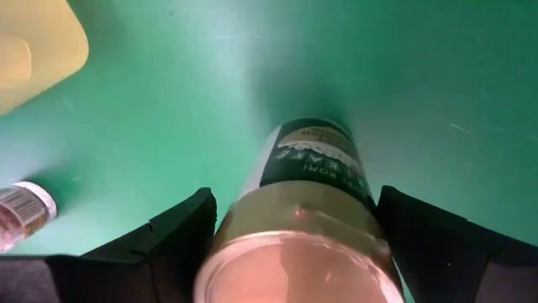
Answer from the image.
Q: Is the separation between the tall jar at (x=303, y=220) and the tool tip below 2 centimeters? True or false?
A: False
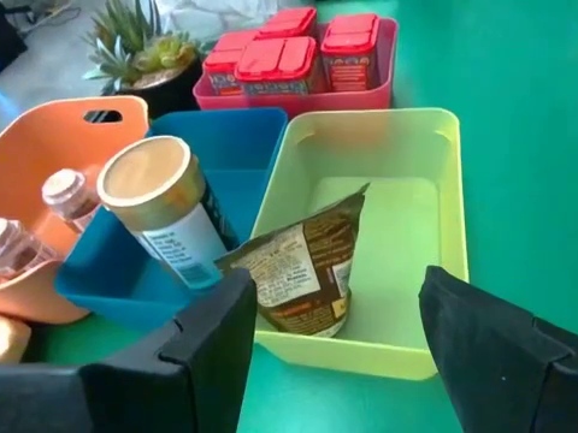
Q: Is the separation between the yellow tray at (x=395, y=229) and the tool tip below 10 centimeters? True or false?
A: False
